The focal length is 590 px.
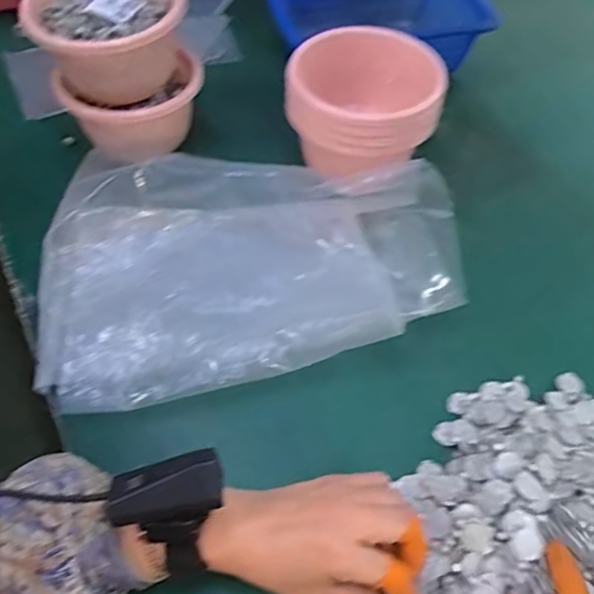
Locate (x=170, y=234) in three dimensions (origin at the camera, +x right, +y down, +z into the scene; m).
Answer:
(-0.123, -0.061, 0.577)

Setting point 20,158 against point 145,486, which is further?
point 20,158

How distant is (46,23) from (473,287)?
0.465 meters

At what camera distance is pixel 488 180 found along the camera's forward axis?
0.666m

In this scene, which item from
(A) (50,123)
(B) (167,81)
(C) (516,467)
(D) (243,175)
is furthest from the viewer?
(A) (50,123)

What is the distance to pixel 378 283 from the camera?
0.537 meters

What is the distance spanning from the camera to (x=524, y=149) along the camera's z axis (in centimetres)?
72.5

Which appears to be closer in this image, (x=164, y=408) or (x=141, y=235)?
(x=164, y=408)

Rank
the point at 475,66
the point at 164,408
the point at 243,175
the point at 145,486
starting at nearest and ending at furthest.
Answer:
the point at 145,486 → the point at 164,408 → the point at 243,175 → the point at 475,66

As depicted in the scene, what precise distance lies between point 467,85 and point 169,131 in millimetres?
401

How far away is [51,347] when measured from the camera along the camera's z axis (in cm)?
49.2

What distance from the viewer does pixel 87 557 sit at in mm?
367

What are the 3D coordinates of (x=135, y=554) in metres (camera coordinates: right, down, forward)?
(-0.102, 0.162, 0.371)

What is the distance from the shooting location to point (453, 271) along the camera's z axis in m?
0.574

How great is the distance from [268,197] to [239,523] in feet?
1.015

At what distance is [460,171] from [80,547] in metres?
0.523

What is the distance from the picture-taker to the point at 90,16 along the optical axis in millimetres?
536

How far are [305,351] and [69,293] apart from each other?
222mm

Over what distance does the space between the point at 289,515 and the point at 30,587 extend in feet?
0.535

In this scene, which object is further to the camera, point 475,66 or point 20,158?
point 475,66

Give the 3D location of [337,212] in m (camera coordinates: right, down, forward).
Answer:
(0.038, -0.080, 0.559)

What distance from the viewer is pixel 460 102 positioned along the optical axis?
0.740m

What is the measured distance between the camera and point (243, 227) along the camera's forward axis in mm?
587
